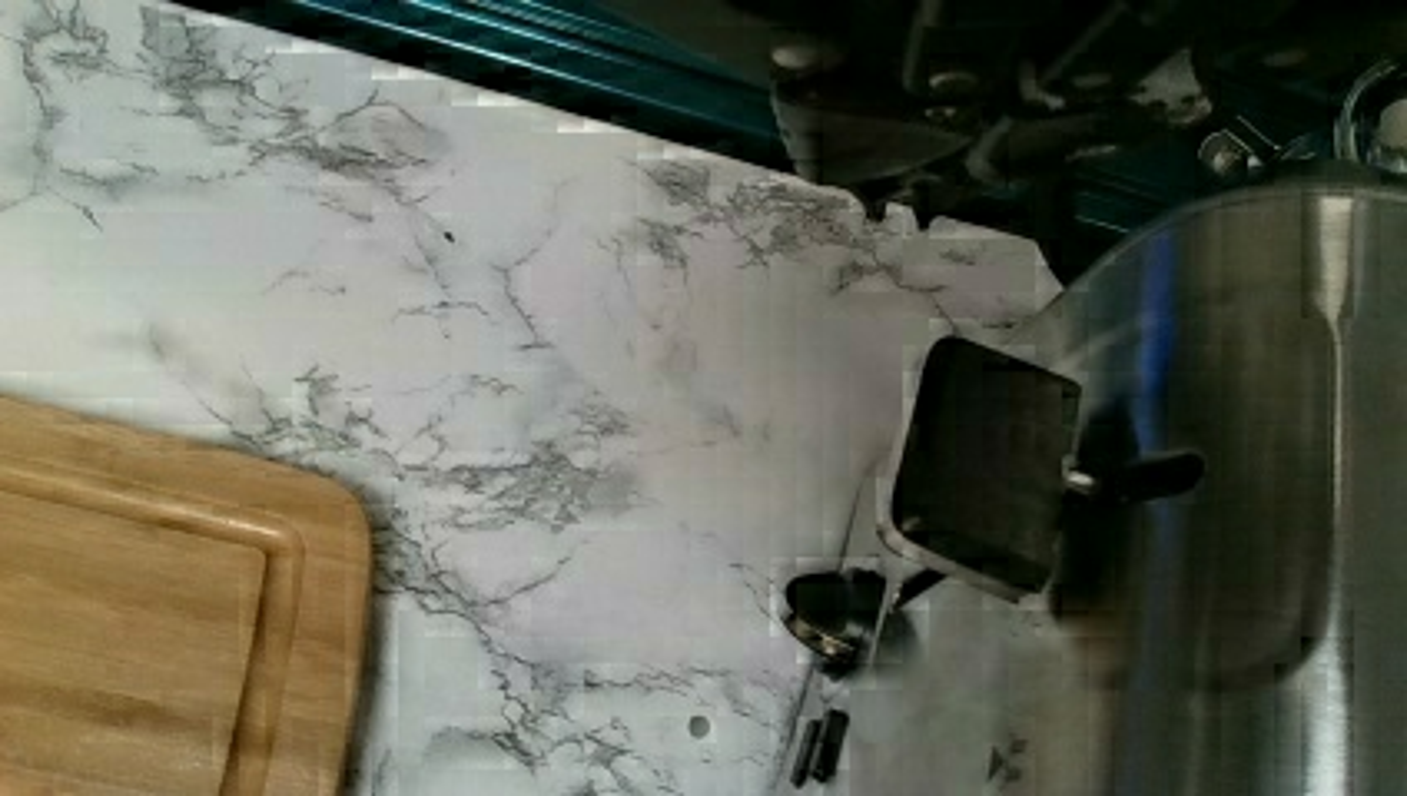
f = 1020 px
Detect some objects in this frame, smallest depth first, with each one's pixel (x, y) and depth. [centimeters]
- stainless steel pot: [1242, 635]; 13.7 cm
- wooden cutting board: [184, 618]; 25.0 cm

